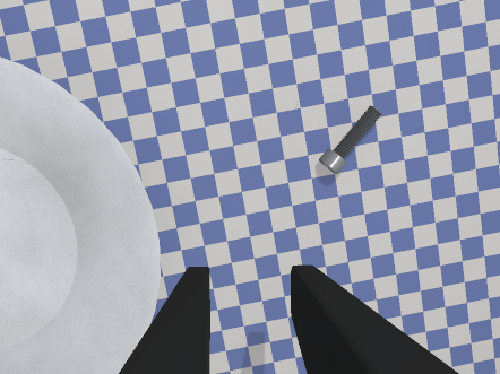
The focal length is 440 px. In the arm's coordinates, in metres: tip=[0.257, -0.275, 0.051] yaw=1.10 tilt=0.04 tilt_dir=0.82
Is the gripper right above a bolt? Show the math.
Bolt: at (350, 141)
Where the gripper would land: (234, 233)
Error right in the image: about 0.044 m
Error up in the image: about 0.038 m
Image right, in the arm's axes = (cos(yaw), sin(yaw)) = (cos(1.10), sin(1.10)) = (0.454, 0.891)
Image up, in the arm's axes = (-sin(yaw), cos(yaw)) = (-0.891, 0.454)
Move = error right * image right + error up * image up = 0.044 * (0.454, 0.891) + 0.038 * (-0.891, 0.454) = (-0.014, 0.056) m
New position = tip + move = (0.257, -0.275) + (-0.014, 0.056) = (0.243, -0.219) m
Length of the move = sqrt((-0.014)^2 + 0.056^2) = 0.058 m
Lined up (within 0.02 m)? 0.058 >= 0.02, so no
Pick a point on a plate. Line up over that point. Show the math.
Plate: at (27, 226)
Where the gripper would land: (234, 233)
Error right in the image: about -0.082 m
Error up in the image: about 0.007 m
Image right, in the arm's axes = (cos(yaw), sin(yaw)) = (cos(1.10), sin(1.10)) = (0.454, 0.891)
Image up, in the arm's axes = (-sin(yaw), cos(yaw)) = (-0.891, 0.454)
Move = error right * image right + error up * image up = -0.082 * (0.454, 0.891) + 0.007 * (-0.891, 0.454) = (-0.043, -0.070) m
New position = tip + move = (0.257, -0.275) + (-0.043, -0.070) = (0.214, -0.345) m
Length of the move = sqrt((-0.043)^2 + (-0.070)^2) = 0.082 m
Lined up before moving (within 0.02 m)? 0.082 >= 0.02, so no
